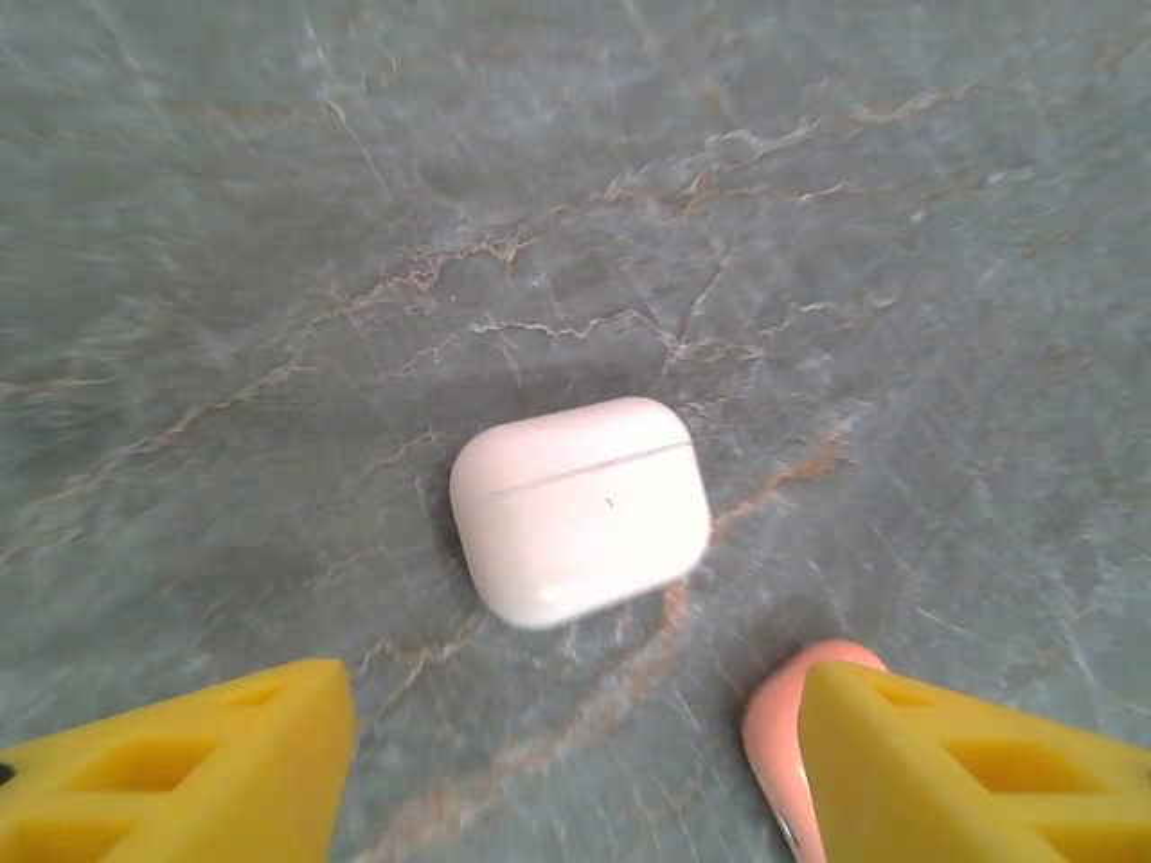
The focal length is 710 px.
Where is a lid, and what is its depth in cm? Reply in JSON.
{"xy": [545, 448], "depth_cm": 15.1}
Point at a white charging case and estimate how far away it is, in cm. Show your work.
Pixel: (581, 513)
Edges: (462, 542), (701, 479)
Span in pixels = √((701 - 462)² + (542 - 479)²) = 247 px
True span ≈ 5.7 cm
Depth = focal length · true span / span in pixels = 710 · 5.7 / 247 = 16.4 cm
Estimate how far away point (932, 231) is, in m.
0.253
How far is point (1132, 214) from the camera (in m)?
0.315
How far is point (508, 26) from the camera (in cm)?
19.4
